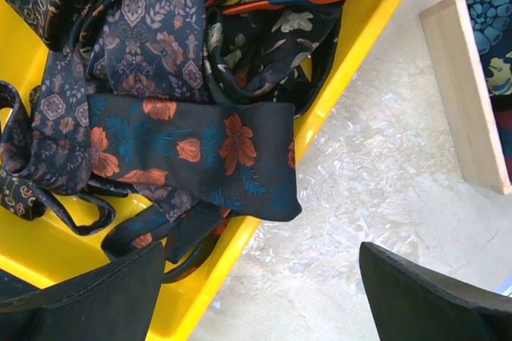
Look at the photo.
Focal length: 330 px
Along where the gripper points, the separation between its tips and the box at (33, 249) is 0.076 m.
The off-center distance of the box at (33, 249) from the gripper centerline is 0.196 m left.
